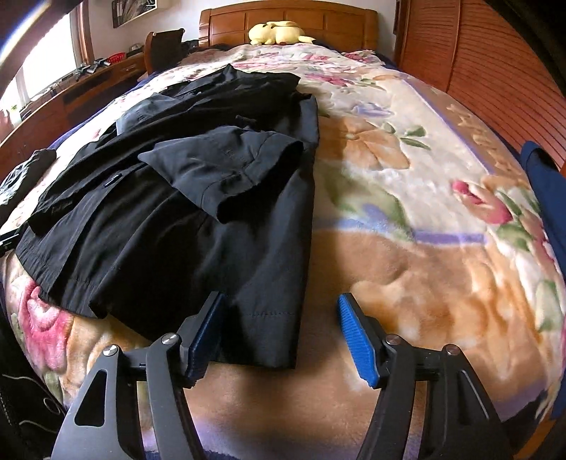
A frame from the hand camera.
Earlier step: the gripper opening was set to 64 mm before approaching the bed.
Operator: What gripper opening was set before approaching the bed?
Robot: The gripper opening was set to 64 mm.
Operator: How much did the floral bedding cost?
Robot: I can't tell from the photo what the floral bedding cost.
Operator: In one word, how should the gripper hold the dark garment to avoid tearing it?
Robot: Gently
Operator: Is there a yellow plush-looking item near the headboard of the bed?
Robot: Yes, a yellow plush-looking item is near the headboard.
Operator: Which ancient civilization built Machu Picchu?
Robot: The Inca
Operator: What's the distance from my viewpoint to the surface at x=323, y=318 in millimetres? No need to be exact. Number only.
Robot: 129
